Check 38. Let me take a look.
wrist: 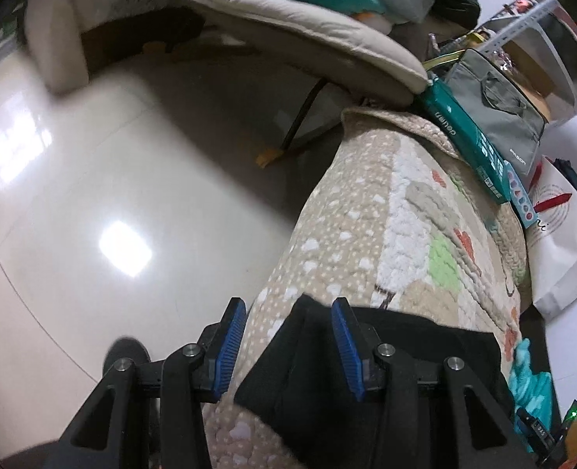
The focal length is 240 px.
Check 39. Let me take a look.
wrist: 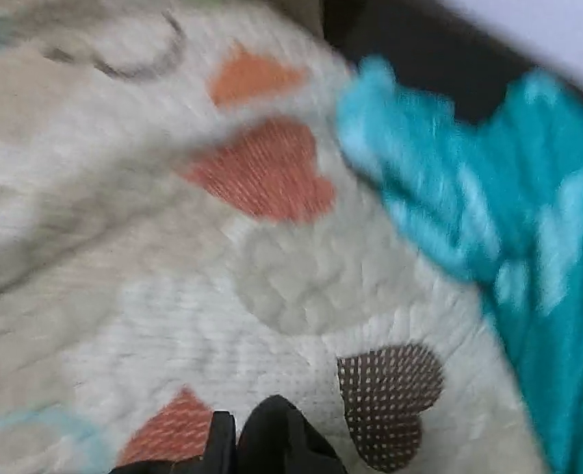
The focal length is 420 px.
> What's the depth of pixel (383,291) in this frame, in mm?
Approximately 255 millimeters.
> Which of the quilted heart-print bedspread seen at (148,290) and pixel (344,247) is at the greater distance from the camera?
Pixel (344,247).
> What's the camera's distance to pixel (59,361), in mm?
Approximately 173 millimeters.
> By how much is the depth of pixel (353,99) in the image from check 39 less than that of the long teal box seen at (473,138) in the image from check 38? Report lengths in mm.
68 millimeters.
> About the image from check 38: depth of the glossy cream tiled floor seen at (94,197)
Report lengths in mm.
Approximately 402 millimeters.
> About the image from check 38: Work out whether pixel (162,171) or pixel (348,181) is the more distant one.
Pixel (162,171).
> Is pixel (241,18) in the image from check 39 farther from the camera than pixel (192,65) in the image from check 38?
No.
